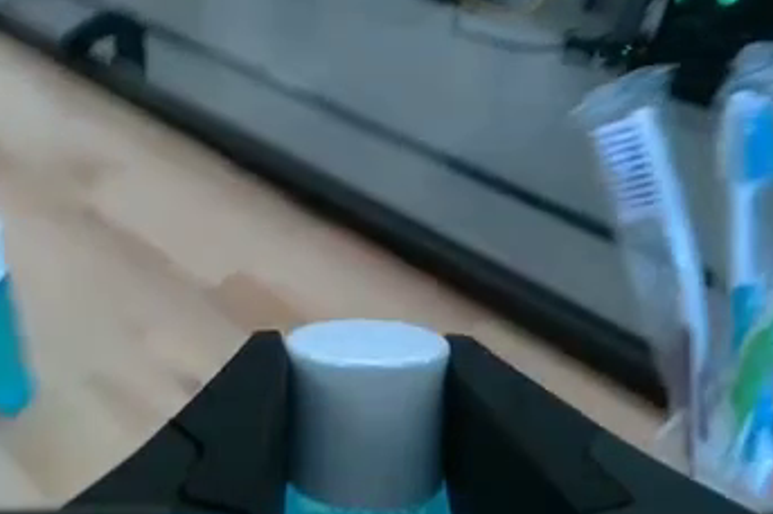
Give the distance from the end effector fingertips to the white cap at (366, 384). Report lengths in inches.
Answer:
0.8
